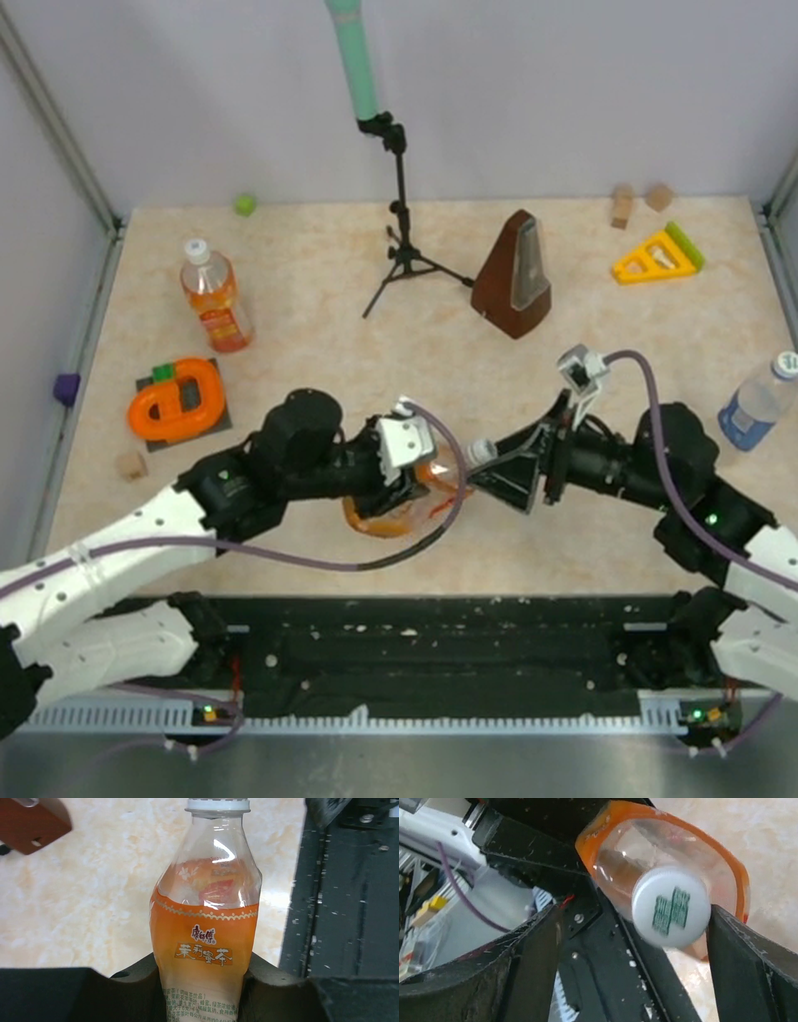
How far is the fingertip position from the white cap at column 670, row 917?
24 millimetres
